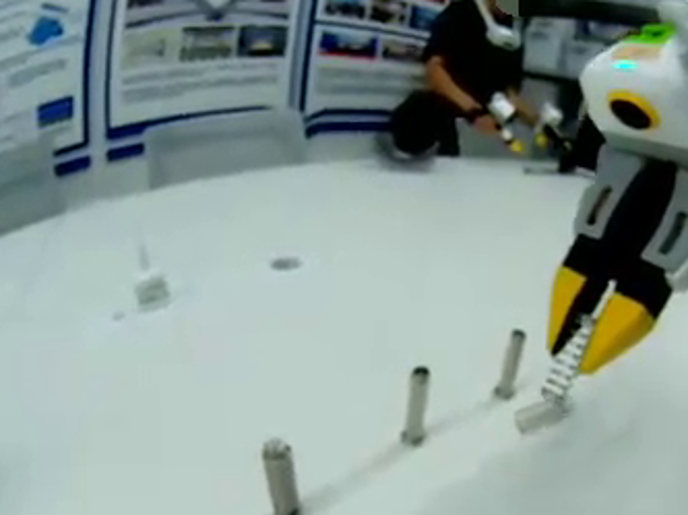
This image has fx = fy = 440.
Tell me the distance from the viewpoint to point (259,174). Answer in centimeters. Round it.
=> It's roughly 105 centimeters from the lens.
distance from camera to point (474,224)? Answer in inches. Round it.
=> Depth: 29 inches.
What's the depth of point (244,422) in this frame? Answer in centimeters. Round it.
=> 29 centimeters, roughly.
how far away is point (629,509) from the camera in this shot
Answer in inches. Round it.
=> Point (629,509) sits about 8 inches away.
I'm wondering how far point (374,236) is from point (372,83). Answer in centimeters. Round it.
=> Estimated: 207 centimeters.
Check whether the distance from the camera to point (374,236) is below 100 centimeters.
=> Yes
